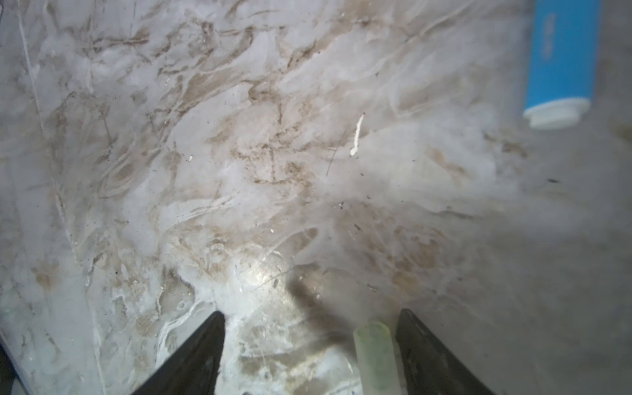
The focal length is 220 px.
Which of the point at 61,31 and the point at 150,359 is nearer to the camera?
the point at 150,359

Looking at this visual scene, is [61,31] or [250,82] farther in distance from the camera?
[61,31]

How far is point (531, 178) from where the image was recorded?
82 millimetres

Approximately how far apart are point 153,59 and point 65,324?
233 millimetres

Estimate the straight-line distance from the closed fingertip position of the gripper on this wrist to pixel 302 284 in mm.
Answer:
22

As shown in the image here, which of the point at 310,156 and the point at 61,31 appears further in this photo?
the point at 61,31

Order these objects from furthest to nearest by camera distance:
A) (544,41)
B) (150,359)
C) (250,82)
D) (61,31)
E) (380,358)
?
1. (61,31)
2. (150,359)
3. (250,82)
4. (380,358)
5. (544,41)

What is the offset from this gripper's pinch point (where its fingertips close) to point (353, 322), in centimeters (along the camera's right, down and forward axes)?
(1.9, 0.5, 1.0)

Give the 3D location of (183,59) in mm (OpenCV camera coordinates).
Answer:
(-88, -88, 153)

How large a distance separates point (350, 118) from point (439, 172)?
46 mm

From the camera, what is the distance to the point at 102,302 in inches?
7.11

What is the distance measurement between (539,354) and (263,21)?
19.1cm

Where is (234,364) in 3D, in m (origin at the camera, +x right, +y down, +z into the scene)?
(-0.045, 0.092, 0.130)

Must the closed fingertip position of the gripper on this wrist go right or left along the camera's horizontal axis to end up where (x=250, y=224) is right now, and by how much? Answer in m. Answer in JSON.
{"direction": "left", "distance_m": 0.036}

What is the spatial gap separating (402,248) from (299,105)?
0.276 feet

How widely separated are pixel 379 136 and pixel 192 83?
129 mm

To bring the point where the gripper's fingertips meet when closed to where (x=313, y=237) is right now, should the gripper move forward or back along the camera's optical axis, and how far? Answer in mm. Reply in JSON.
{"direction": "forward", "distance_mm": 18}

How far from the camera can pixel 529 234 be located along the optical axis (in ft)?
0.268

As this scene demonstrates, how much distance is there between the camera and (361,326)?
103 millimetres

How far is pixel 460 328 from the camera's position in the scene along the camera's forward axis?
8.9 cm

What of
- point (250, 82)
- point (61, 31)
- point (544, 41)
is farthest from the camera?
point (61, 31)

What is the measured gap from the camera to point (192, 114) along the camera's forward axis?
14.8 cm

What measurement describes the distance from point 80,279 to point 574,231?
322 millimetres

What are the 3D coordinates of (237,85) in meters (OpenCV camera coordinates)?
(-0.045, -0.063, 0.135)

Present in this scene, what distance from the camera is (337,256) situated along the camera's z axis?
0.357 feet

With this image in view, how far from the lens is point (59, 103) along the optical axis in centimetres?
21.6

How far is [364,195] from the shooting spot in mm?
105
